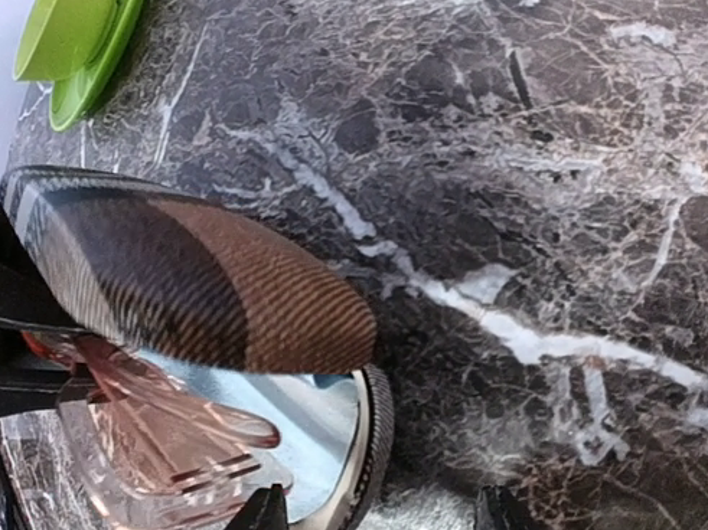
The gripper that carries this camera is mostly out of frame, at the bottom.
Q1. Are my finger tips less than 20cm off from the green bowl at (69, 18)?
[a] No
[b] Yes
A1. a

